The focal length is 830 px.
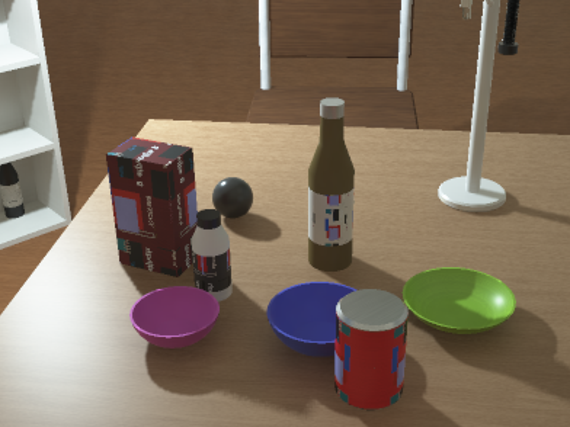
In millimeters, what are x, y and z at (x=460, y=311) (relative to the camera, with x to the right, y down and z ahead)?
(217, 122, 1031)

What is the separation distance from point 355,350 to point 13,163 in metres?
2.046

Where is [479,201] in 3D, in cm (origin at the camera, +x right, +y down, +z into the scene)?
(29.5, -1.8, 127.0)

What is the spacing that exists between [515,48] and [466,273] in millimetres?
458

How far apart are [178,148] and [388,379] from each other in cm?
42.0

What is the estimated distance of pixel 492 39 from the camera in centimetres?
118.2

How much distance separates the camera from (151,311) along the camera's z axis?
40.11 inches

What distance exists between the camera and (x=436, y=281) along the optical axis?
1071 millimetres

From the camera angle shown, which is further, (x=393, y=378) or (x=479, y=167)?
(x=479, y=167)

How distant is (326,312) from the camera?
1.019 metres

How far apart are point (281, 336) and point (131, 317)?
0.181m

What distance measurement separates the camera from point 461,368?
37.02 inches

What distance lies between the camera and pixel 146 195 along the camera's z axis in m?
1.076

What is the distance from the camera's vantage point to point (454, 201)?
4.178ft

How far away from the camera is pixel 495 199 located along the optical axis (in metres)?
1.274
